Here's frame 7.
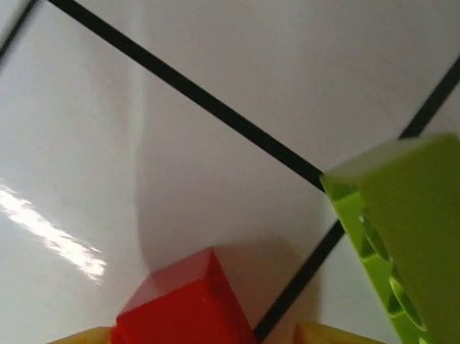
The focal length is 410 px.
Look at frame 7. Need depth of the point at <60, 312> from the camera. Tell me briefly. 10.5 cm, roughly.
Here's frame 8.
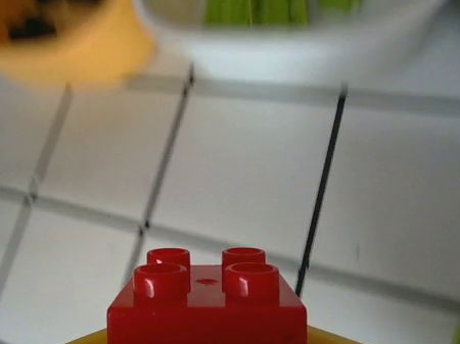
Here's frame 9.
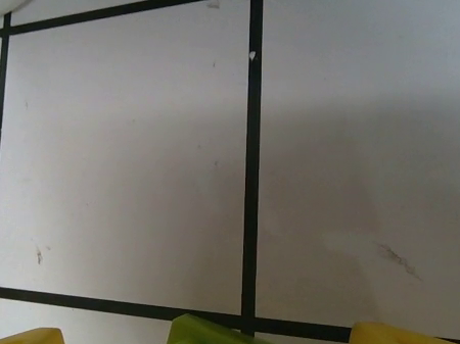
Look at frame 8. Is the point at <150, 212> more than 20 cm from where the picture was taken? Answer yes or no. Yes
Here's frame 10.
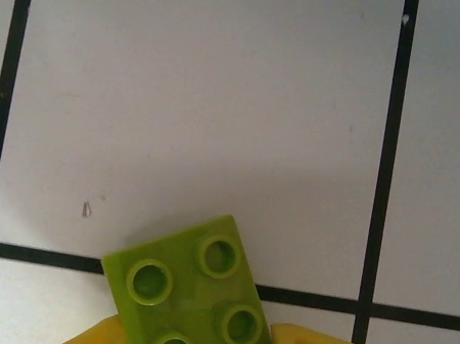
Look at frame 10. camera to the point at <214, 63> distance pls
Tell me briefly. About 10.5 cm.
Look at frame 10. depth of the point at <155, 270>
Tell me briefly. Somewhere near 8.3 cm.
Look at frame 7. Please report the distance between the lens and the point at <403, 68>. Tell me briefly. That's 10.5 cm.
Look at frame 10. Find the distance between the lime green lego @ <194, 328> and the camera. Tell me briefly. I'd say 8.1 cm.
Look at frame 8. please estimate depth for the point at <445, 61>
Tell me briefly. 22.8 cm.
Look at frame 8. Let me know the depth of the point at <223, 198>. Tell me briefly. About 23.8 cm.
